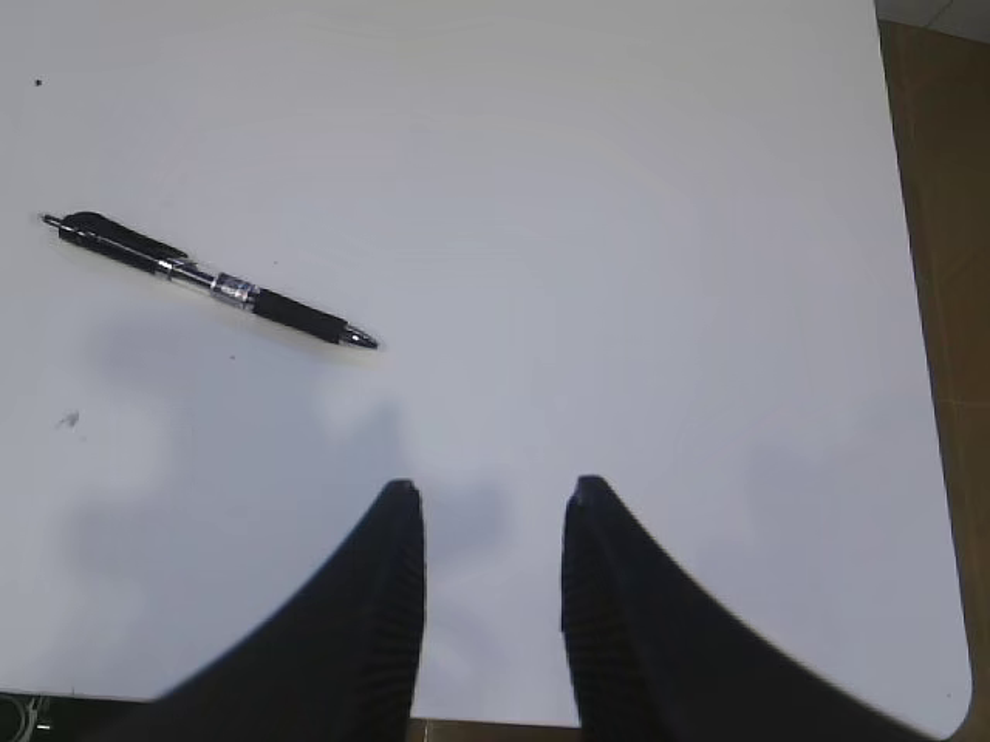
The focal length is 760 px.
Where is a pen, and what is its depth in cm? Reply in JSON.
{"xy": [87, 231], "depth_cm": 31.6}
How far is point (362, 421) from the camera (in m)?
0.32
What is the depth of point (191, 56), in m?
0.36
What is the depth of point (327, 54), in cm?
38.0
